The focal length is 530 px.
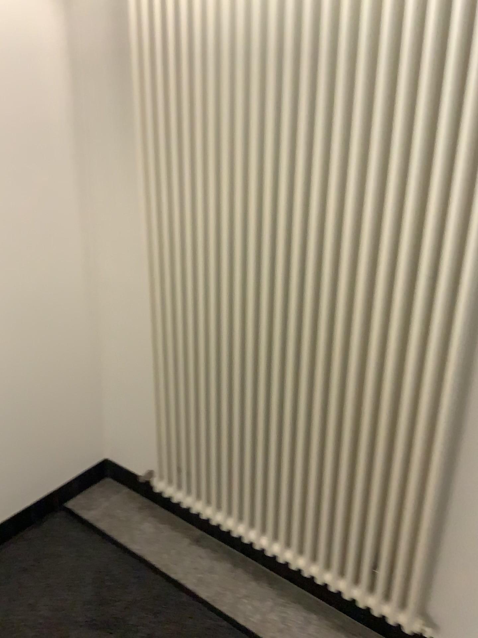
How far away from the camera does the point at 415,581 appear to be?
1.45m

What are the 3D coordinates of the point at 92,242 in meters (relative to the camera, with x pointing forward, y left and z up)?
(1.99, 0.54, 0.26)

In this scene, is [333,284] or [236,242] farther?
[236,242]

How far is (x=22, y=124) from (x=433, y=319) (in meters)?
1.38

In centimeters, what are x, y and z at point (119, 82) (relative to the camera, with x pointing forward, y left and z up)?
(169, 38, 73)

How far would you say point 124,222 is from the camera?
1.84 metres

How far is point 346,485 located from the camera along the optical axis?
1488mm

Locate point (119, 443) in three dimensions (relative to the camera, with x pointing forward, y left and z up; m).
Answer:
(2.23, 0.50, -0.55)

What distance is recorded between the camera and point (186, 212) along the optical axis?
1559 millimetres

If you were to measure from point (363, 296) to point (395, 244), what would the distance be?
16cm

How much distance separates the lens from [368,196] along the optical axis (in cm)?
120

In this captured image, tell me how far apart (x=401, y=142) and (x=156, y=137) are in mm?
735

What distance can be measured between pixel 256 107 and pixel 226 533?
1423mm

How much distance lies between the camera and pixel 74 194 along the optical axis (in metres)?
1.93

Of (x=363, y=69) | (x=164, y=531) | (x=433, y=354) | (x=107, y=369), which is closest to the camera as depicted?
(x=363, y=69)

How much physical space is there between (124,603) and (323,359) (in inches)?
41.5

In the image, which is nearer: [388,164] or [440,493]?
[388,164]

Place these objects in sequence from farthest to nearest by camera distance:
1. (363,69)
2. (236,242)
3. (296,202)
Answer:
(236,242), (296,202), (363,69)

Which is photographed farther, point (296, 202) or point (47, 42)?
point (47, 42)

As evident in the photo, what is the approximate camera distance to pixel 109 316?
205 cm

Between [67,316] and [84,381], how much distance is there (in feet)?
0.98

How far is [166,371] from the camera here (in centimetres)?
180

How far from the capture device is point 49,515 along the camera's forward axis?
6.82 ft
